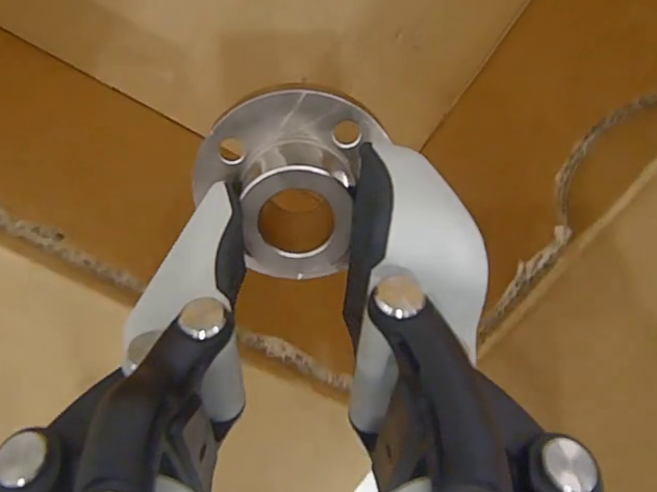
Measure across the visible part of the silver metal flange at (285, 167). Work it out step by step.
True span ≈ 5.1 cm
Endpoints: (252, 268), (312, 89)
Span in pixels = √((312 - 252)² + (268 - 89)²) = 189 px
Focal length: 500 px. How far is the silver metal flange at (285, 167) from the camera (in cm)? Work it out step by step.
Distance = focal length × true span / span in pixels = 500 × 5.1 / 189 = 13.5 cm
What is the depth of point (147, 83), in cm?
29.0
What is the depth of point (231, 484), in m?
0.187
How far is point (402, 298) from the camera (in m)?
0.081
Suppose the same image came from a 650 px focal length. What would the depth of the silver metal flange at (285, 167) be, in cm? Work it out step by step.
Distance = focal length × true span / span in pixels = 650 × 5.1 / 189 = 17.5 cm
